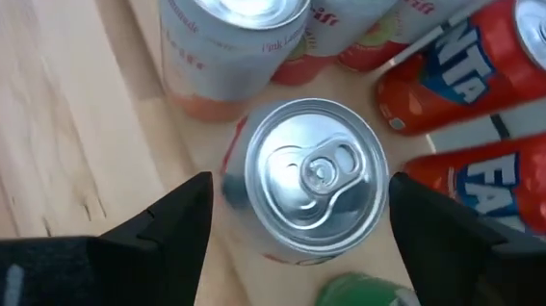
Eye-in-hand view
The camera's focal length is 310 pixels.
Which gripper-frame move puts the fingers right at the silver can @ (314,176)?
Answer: Right 0.4 cm, then up 0.5 cm, then back 0.2 cm.
